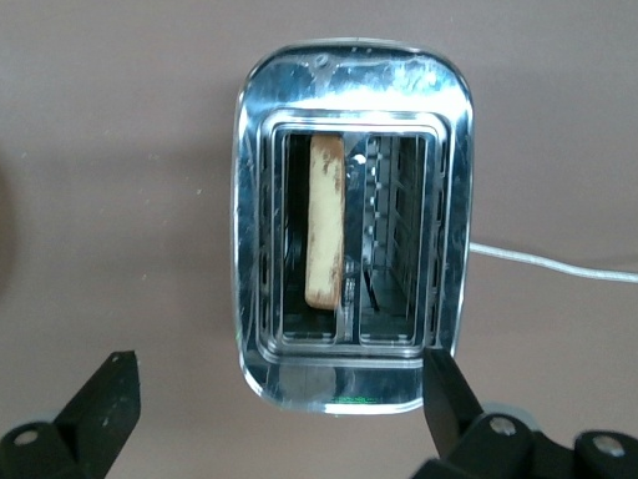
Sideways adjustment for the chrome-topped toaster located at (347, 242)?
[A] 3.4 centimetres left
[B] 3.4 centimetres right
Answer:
[B] 3.4 centimetres right
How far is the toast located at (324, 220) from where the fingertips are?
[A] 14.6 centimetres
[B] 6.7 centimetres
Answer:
[A] 14.6 centimetres
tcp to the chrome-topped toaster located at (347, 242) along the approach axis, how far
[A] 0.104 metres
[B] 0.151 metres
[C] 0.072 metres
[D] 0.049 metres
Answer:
[B] 0.151 metres
